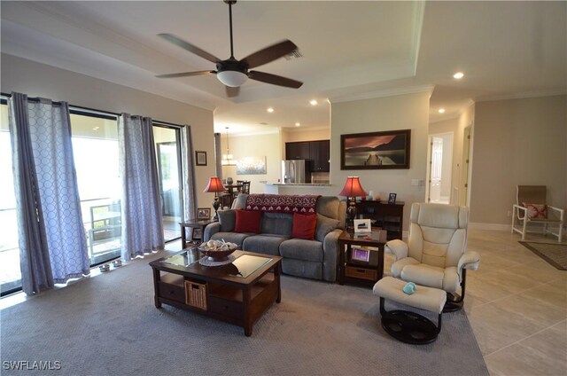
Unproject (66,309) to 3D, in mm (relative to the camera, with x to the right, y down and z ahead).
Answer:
(-2227, 1247, 2523)

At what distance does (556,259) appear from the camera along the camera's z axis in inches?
141

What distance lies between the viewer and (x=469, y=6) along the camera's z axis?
219 cm

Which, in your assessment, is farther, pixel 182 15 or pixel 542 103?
pixel 542 103

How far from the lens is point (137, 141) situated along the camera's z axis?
3.91 m

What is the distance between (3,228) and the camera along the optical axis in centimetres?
282

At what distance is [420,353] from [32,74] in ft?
15.5

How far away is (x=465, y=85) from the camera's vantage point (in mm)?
4250

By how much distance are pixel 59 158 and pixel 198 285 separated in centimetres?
245

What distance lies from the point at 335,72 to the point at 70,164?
4.13 m

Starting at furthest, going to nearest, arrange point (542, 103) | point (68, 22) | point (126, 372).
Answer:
point (542, 103) > point (68, 22) > point (126, 372)

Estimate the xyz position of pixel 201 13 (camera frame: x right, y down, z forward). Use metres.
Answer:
(-0.88, -1.86, 2.64)

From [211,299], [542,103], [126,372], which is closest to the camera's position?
[126,372]

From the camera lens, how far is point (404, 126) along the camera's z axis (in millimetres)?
4402

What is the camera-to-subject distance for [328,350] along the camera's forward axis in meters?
1.90

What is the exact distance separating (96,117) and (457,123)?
8133 millimetres

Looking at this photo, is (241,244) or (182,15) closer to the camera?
(182,15)

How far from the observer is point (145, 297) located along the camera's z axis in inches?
108

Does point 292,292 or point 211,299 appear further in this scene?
point 292,292

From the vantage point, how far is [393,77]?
3.86 meters

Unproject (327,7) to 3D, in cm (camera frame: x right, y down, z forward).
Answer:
(46, -187, 256)

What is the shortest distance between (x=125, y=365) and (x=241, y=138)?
8348 millimetres

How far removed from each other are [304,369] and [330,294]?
1073 mm
